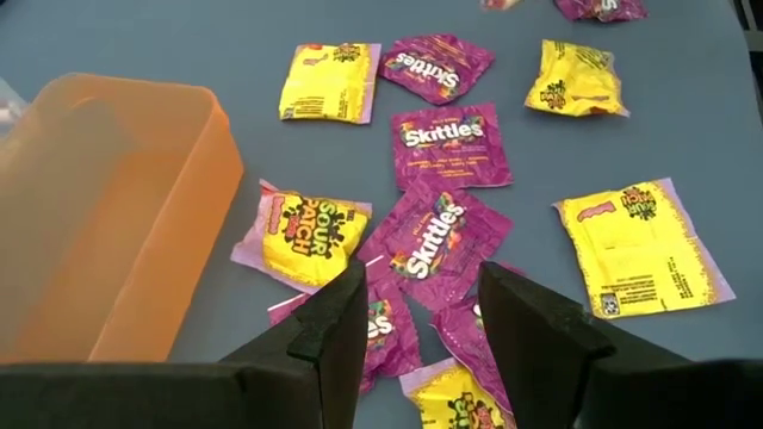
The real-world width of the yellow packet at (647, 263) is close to 73 mm.
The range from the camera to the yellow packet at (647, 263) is 233 mm.
